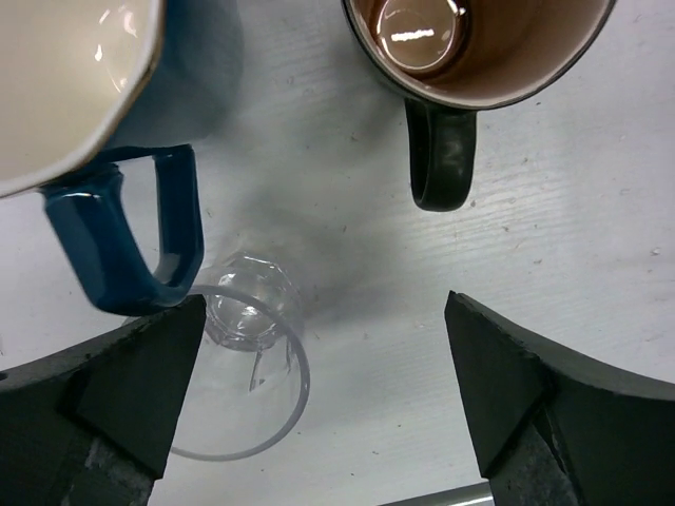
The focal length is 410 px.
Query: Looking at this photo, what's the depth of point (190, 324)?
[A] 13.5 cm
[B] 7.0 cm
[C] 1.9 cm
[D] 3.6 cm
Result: A
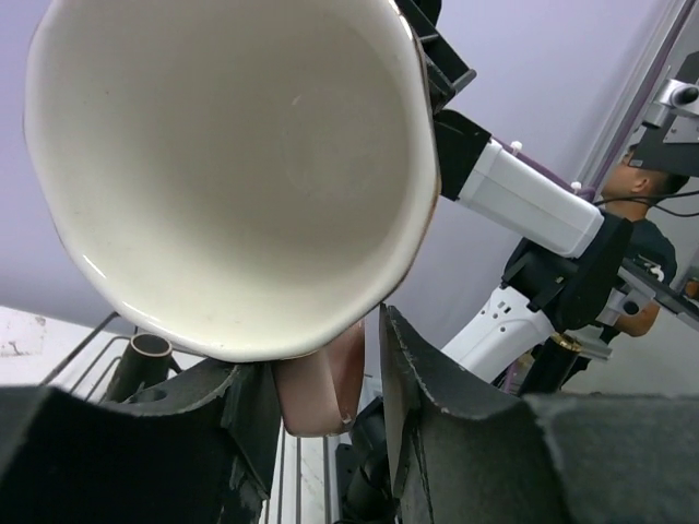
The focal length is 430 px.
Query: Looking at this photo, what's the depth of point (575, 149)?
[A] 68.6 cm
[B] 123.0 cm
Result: A
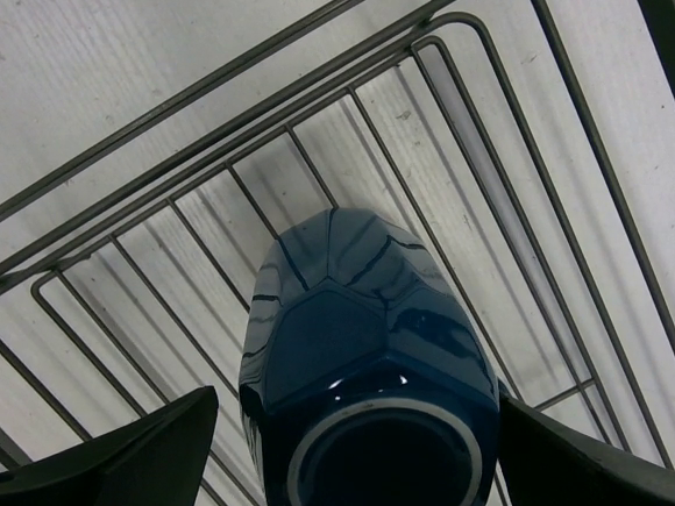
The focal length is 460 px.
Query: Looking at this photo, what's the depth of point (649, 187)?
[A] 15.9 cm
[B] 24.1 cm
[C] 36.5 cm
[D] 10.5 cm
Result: B
